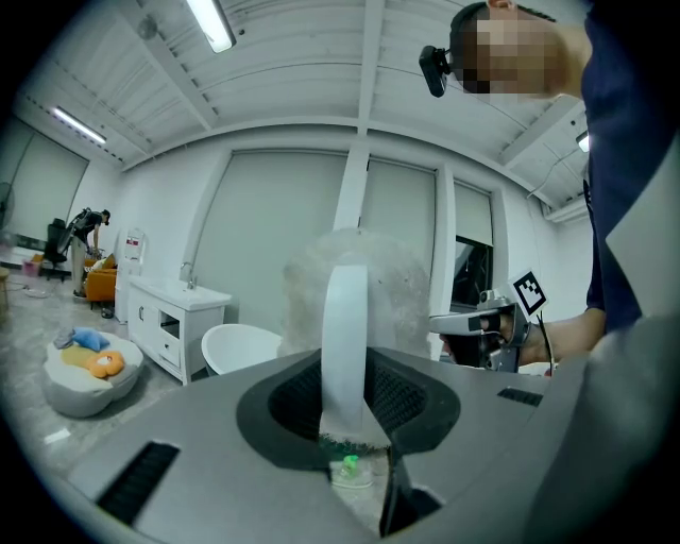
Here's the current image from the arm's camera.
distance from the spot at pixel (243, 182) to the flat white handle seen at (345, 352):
216 centimetres
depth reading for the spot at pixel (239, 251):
147 centimetres
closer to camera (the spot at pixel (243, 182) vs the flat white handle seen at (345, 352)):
the flat white handle seen at (345, 352)
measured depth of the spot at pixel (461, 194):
154 centimetres
